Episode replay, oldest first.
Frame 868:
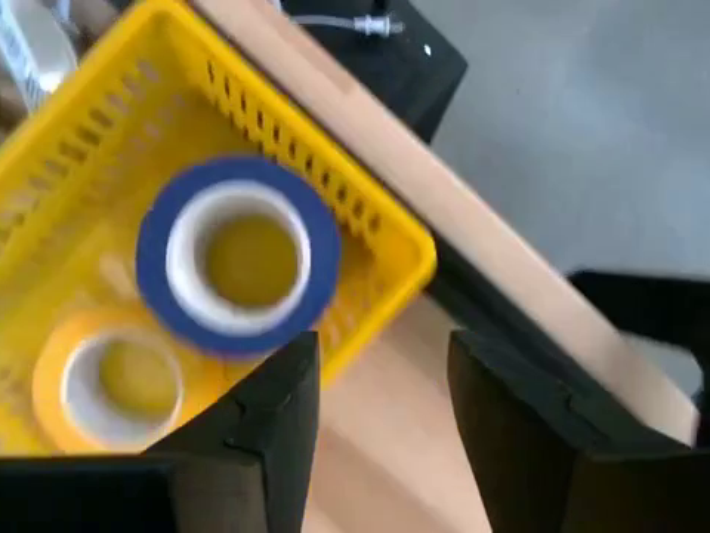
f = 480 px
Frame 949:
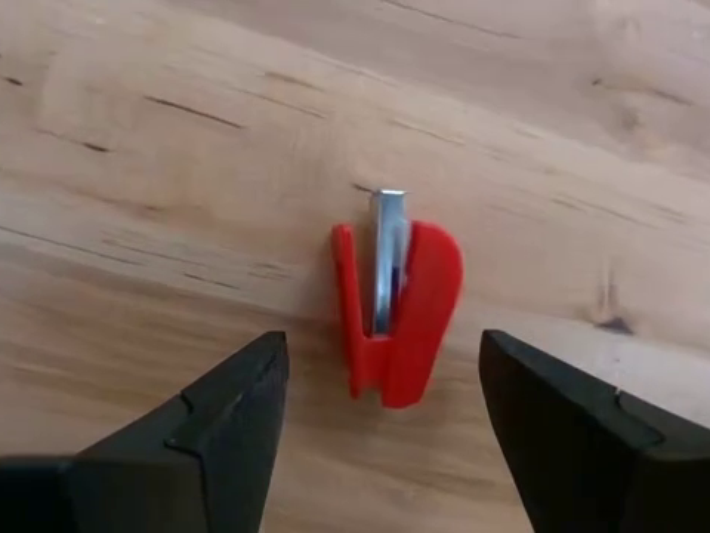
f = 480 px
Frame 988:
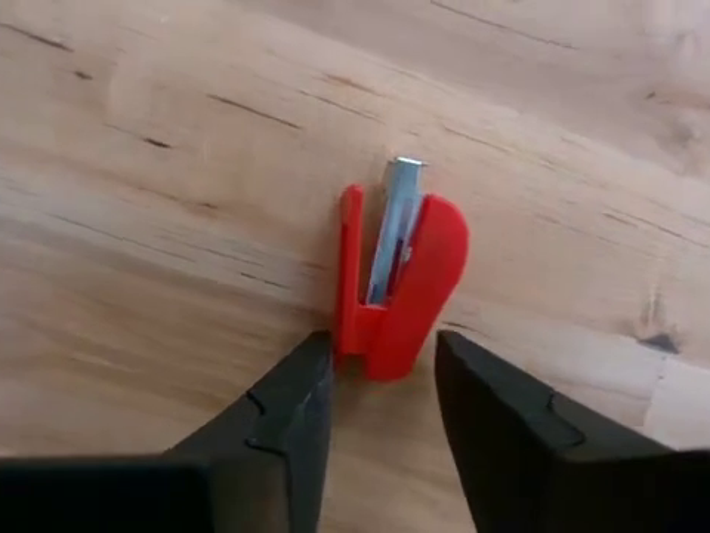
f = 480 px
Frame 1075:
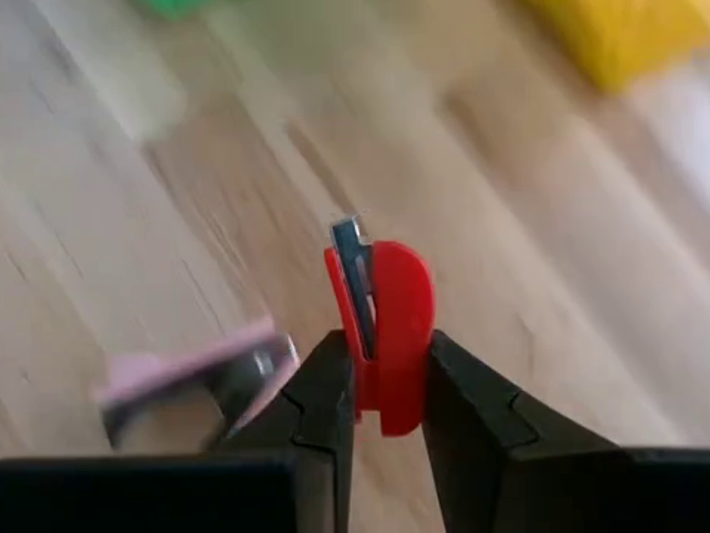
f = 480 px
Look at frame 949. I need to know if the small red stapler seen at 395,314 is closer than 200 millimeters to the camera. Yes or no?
Yes.

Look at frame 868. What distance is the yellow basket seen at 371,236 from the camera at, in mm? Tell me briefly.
Its depth is about 150 millimeters.

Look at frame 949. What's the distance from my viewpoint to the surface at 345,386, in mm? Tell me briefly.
The camera is 114 millimeters from the surface at 345,386.

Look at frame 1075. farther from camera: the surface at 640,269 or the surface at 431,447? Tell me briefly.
It's the surface at 640,269.

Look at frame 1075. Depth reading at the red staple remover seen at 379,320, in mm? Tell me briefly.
It's roughly 91 millimeters from the lens.

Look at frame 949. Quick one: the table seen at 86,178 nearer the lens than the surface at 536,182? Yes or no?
Yes.

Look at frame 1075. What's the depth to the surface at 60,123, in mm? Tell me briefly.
That's 158 millimeters.

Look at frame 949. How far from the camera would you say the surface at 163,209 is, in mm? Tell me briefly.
Maybe 103 millimeters.

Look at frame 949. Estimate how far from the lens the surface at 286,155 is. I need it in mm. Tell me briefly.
It's 107 millimeters away.

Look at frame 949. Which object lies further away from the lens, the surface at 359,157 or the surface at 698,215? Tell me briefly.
Farther: the surface at 698,215

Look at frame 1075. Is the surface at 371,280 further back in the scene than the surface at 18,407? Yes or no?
No.

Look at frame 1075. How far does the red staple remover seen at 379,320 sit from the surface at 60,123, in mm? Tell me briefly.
Just about 137 millimeters.

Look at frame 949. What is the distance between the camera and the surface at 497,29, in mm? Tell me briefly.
The depth is 116 millimeters.

